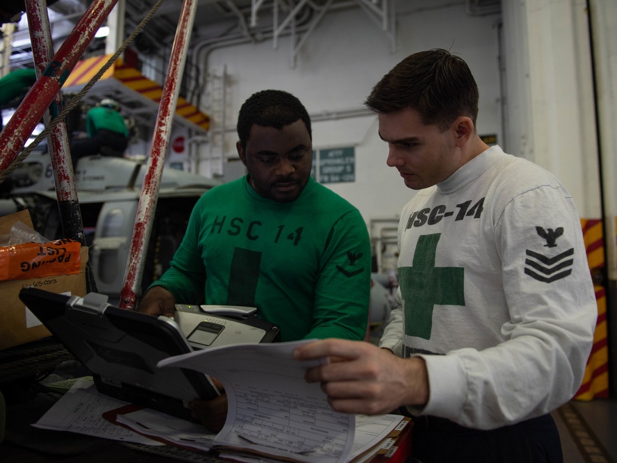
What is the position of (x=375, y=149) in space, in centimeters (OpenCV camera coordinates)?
(110, -133, 656)

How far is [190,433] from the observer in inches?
32.6

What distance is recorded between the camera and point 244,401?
74 centimetres

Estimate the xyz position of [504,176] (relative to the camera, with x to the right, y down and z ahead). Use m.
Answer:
(0.43, -0.12, 0.88)

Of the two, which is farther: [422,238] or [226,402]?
[422,238]

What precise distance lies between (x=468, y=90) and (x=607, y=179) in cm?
257

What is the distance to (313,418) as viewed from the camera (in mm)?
683

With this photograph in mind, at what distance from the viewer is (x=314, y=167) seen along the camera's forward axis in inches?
270

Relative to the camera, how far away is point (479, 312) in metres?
0.85

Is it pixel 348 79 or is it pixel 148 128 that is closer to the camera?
pixel 348 79

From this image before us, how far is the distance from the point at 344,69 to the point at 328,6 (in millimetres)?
1015

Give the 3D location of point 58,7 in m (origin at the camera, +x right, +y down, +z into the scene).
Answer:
(-4.08, -3.65, 6.68)

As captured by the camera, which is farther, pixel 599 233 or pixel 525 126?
pixel 525 126

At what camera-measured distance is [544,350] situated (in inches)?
24.6

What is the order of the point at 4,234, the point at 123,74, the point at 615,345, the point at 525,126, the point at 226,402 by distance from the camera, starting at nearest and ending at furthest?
the point at 226,402
the point at 4,234
the point at 615,345
the point at 525,126
the point at 123,74

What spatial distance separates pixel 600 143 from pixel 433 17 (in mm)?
4436

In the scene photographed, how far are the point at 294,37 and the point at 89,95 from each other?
3.51 metres

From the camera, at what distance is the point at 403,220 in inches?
49.6

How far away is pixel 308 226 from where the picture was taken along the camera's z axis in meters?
1.22

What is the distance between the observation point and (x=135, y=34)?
1.07m

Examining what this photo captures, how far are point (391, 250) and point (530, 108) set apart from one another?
11.4 ft

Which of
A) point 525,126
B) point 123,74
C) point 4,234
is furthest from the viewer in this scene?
point 123,74

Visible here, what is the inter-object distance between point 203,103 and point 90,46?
200 centimetres
